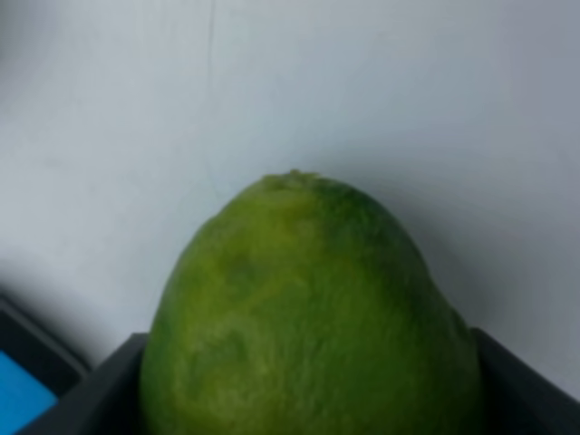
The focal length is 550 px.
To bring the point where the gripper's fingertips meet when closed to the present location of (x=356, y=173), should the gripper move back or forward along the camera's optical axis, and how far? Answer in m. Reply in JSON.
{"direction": "forward", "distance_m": 0.022}

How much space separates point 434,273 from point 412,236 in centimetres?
1.2

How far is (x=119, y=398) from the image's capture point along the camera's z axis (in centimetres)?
10.9

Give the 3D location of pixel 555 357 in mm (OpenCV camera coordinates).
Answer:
(71, 37, 150)

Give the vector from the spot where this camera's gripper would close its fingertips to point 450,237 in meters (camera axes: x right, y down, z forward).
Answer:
(0.039, -0.025, 0.025)

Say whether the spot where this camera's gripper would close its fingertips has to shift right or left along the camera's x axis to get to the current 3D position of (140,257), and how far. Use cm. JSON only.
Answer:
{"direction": "left", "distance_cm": 4.3}

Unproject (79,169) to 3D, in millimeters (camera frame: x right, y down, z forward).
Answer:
(-56, -13, 145)

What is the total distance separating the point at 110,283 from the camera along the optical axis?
0.494 feet

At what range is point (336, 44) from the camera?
0.137 metres

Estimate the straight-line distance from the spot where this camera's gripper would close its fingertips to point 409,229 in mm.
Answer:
46

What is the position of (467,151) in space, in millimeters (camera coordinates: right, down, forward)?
(44, -17, 140)

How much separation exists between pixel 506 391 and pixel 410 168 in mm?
60

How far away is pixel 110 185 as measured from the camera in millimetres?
146

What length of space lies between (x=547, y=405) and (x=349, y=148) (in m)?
0.075

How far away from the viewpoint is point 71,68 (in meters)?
0.140

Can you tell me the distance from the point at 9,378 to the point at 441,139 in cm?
12.4

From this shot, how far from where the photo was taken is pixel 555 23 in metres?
0.134

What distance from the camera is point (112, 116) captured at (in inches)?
5.60

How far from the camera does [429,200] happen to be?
143 mm

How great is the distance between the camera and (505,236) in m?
0.144

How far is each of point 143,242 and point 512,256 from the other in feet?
0.319
